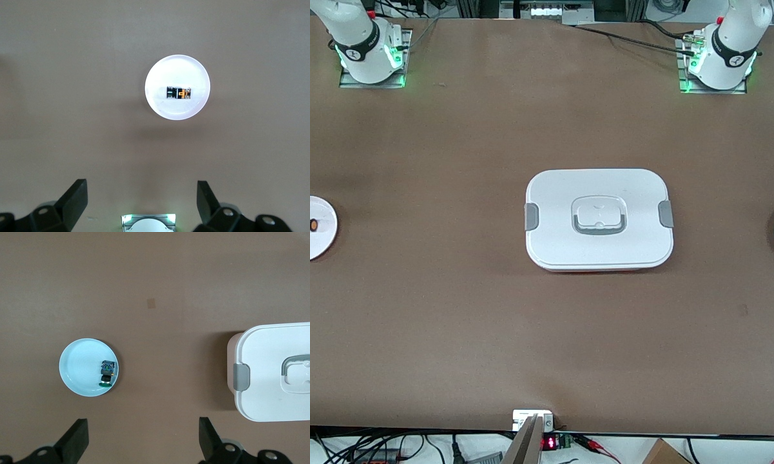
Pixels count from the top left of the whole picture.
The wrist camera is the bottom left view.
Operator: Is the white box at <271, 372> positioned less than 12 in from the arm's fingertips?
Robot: Nope
